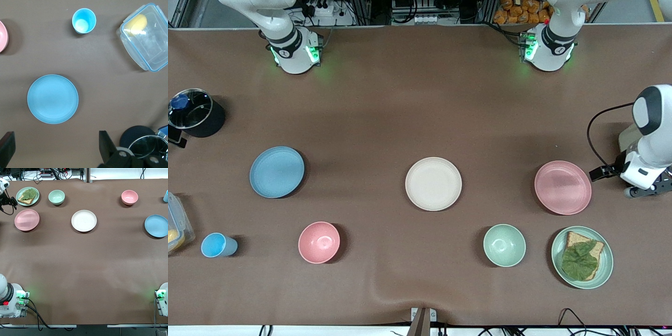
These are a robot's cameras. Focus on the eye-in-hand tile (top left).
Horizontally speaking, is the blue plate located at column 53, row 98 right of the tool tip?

No.

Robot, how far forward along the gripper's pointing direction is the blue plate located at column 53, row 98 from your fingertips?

Roughly 16.2 inches.

